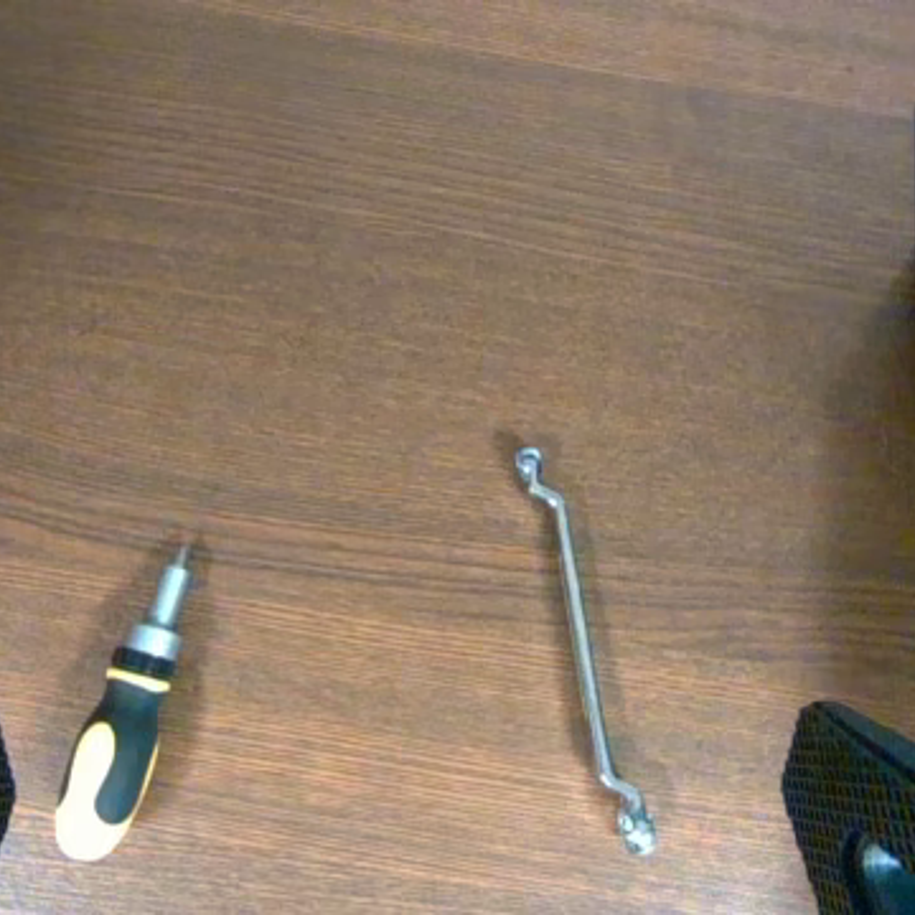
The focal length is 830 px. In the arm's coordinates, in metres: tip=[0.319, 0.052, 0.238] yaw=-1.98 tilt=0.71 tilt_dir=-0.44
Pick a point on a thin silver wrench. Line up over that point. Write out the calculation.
Thin silver wrench: at (636, 827)
Where the gripper would land: (385, 698)
Error right in the picture ≈ 0.096 m
Error up in the picture ≈ -0.046 m
Picture right, in the arm's axes = (cos(yaw), sin(yaw)) = (cos(-1.98), sin(-1.98)) = (-0.398, -0.917)
Picture up, in the arm's axes = (-sin(yaw), cos(yaw)) = (0.917, -0.398)
Move = error right × picture right + error up × picture up = 0.096 × (-0.398, -0.917) + (-0.046) × (0.917, -0.398) = (-0.080, -0.070) m
Target = tip + move = (0.319, 0.052) + (-0.080, -0.070) = (0.239, -0.018) m
Distance to move = √((-0.080)² + (-0.070)²) = 0.106 m
Lined up before the move (within 0.02 m)? 0.106 ≥ 0.02, so no
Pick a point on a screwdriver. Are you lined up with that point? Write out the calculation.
Screwdriver: at (115, 745)
Where the gripper would land: (385, 698)
Error right in the picture ≈ -0.099 m
Error up in the picture ≈ -0.017 m
Picture right, in the arm's axes = (cos(yaw), sin(yaw)) = (cos(-1.98), sin(-1.98)) = (-0.398, -0.917)
Picture up, in the arm's axes = (-sin(yaw), cos(yaw)) = (0.917, -0.398)
Move = error right × picture right + error up × picture up = -0.099 × (-0.398, -0.917) + (-0.017) × (0.917, -0.398) = (0.024, 0.098) m
Target = tip + move = (0.319, 0.052) + (0.024, 0.098) = (0.343, 0.150) m
Distance to move = √(0.024² + 0.098²) = 0.101 m
Lined up (within 0.02 m)? 0.101 ≥ 0.02, so no
